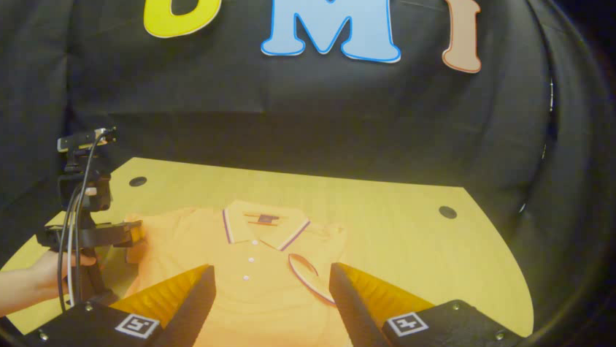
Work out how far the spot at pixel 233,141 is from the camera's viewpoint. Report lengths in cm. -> 59.7 centimeters.
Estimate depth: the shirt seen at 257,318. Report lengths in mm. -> 247 millimeters.
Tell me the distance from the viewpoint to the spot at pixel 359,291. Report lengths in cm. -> 11.3 centimeters.
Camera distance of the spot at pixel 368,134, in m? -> 0.586 meters.
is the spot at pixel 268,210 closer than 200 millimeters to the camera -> No.
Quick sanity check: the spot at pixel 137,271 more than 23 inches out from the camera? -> No.
